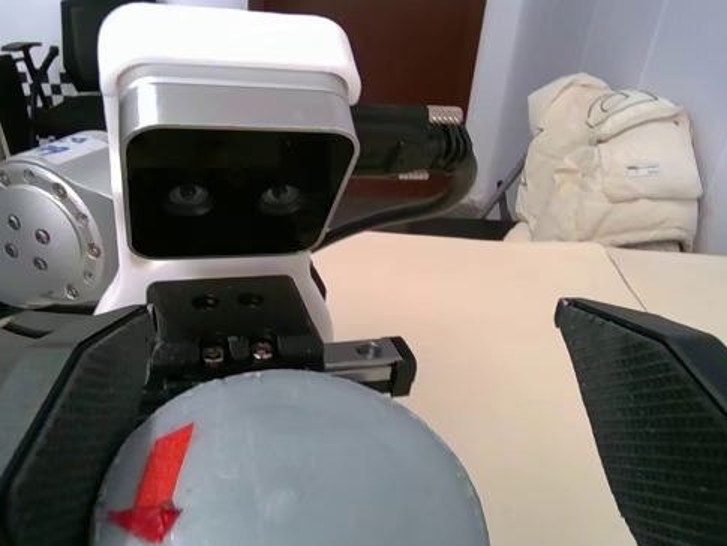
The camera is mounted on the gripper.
> How far away does the lid located at (291, 515) sit from the point where this was shot?
7cm
> How far away does pixel (144, 485) sit from the point where this was shot?
7cm
> How far away does pixel (273, 47) sit from the point where this was shot?
11cm
> How far away does pixel (597, 111) sit from the point where this was shot?
107cm
